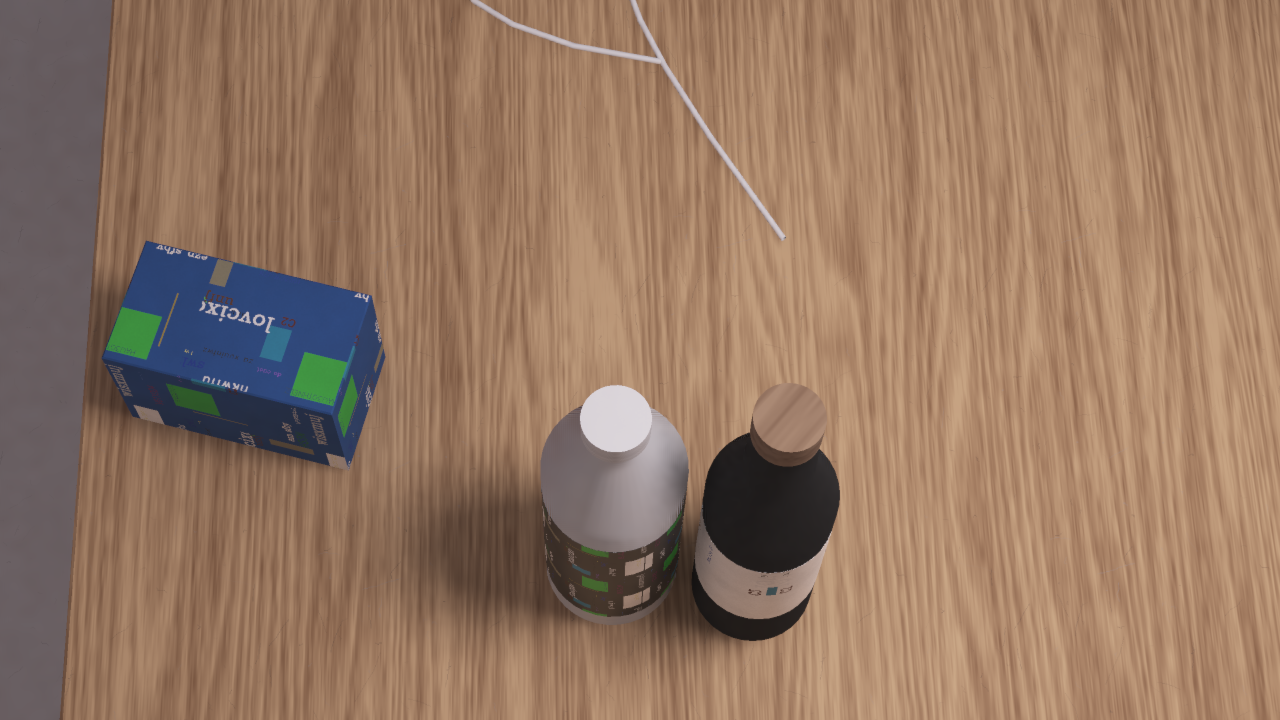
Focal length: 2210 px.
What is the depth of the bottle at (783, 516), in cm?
96.4
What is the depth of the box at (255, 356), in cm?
110.5
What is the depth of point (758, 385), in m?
1.145
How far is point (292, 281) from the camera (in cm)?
107.5
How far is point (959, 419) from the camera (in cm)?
114.1
